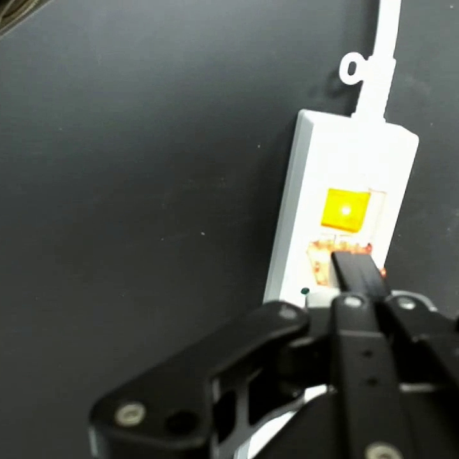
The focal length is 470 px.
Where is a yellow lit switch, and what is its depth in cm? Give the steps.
Location: (346, 210)
Edge pixels: (325, 204), (366, 213)
Size in pixels = √((366 − 325)² + (213 − 204)²) = 42 px
Physical size ≈ 2.1 cm
Distance from the camera = focal length × physical size / size in pixels = 470 × 2.1 / 42 = 23.5 cm
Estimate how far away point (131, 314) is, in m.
0.27
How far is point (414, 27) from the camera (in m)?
0.23
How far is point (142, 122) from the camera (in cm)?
23.2
